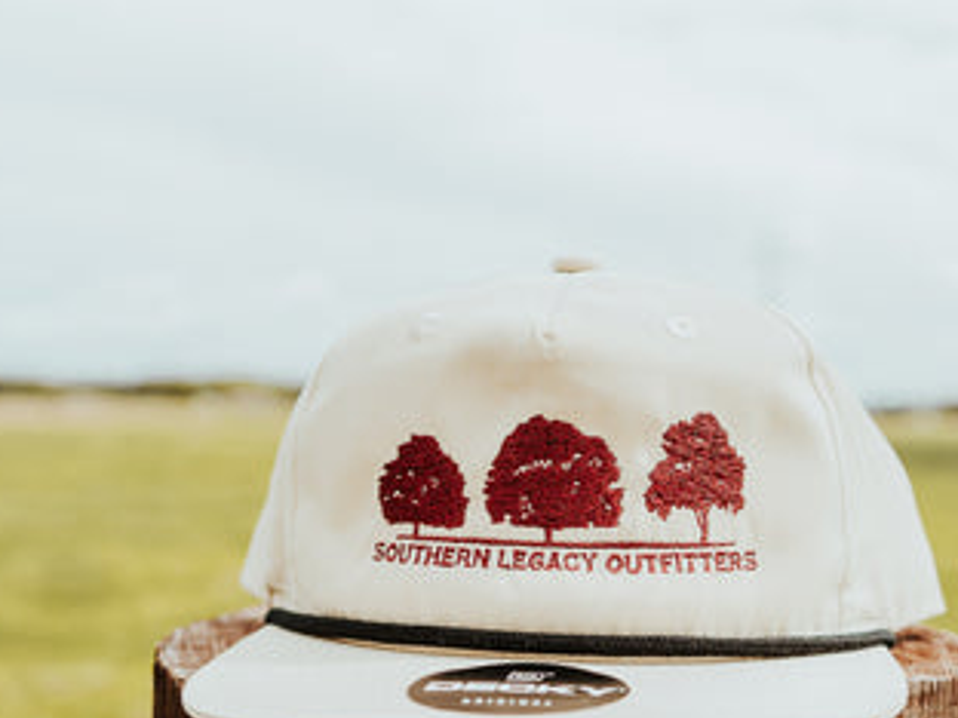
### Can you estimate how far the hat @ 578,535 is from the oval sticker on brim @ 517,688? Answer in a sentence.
Taking depth into account, the oval sticker on brim @ 517,688 and the hat @ 578,535 are 0.058 m apart.

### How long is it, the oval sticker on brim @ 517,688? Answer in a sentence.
The longest side of the oval sticker on brim @ 517,688 is approximately 0.053 m.

